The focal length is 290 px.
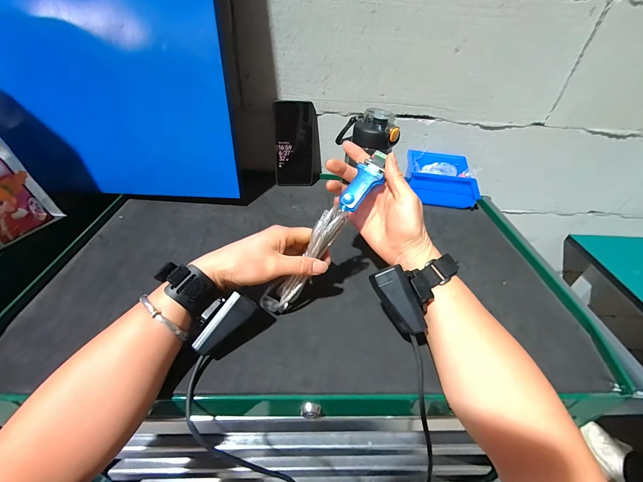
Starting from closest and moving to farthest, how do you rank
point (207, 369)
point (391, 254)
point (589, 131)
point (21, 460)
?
point (21, 460) < point (207, 369) < point (391, 254) < point (589, 131)

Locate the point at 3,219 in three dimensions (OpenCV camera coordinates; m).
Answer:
(-0.427, -0.029, 0.390)

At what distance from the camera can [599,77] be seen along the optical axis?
0.54m

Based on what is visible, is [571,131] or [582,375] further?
[571,131]

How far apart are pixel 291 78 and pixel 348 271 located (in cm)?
36.6

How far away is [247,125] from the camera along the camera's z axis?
1.908 feet

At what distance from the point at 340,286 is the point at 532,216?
0.63 meters

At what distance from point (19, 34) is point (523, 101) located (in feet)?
3.07

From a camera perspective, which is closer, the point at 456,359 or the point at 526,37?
the point at 456,359

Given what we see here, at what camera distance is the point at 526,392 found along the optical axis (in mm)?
241

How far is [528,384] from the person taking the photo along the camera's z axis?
24.3 centimetres

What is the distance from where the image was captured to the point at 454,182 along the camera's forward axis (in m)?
0.55

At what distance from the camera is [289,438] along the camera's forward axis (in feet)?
1.28

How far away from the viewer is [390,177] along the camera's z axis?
332mm

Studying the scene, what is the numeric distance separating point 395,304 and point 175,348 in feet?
0.72

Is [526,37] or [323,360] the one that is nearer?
[323,360]

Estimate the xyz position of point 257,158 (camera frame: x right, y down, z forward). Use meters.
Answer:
(-0.136, -0.176, 0.617)

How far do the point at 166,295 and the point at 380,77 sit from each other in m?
0.50

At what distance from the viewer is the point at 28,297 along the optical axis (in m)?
0.36

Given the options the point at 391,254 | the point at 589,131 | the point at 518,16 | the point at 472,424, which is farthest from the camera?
the point at 589,131

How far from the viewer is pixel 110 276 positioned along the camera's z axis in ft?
1.28

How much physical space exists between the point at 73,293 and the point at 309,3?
539 millimetres

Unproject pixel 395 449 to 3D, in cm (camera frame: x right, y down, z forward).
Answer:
(10.0, 28.4, 39.7)
